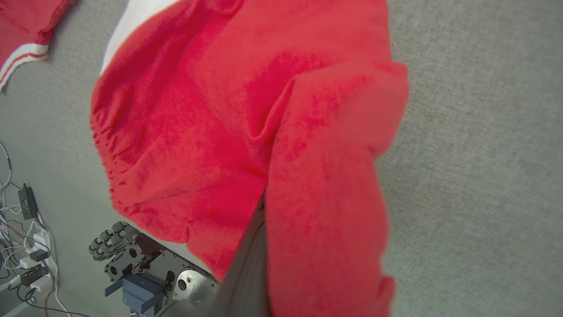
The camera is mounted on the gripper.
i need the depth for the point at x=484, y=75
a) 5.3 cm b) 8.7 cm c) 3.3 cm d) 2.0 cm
b) 8.7 cm

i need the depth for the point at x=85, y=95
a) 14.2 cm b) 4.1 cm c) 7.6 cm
a) 14.2 cm

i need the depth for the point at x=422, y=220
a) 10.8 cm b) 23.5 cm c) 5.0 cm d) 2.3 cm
a) 10.8 cm

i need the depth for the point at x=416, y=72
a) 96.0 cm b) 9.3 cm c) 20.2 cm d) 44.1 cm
b) 9.3 cm

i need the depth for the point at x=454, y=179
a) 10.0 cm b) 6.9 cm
a) 10.0 cm

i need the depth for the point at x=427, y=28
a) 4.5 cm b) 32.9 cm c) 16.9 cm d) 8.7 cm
d) 8.7 cm

